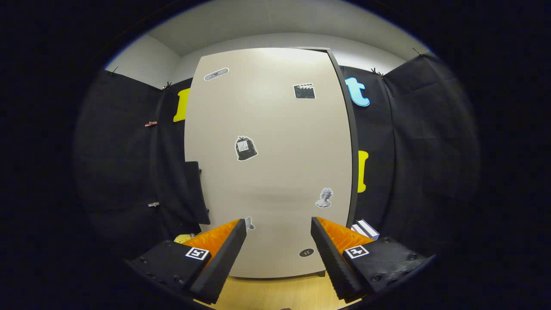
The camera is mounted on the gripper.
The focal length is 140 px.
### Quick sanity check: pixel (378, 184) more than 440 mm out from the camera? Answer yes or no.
Yes.

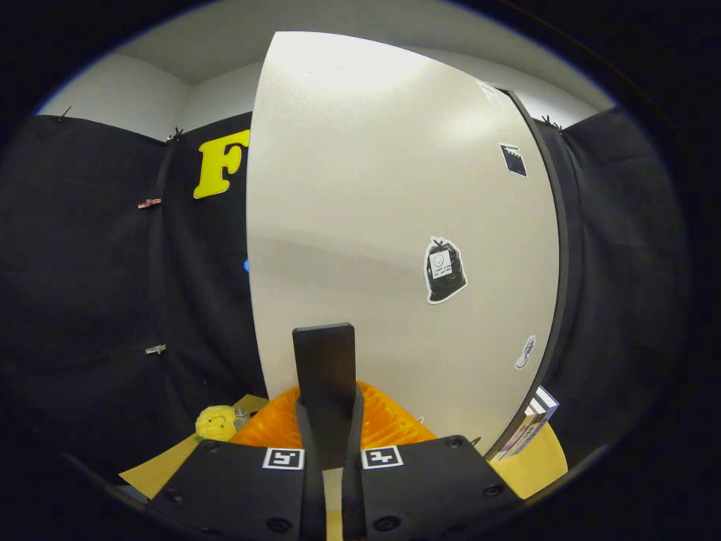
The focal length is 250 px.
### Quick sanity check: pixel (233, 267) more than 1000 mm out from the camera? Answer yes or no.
No.

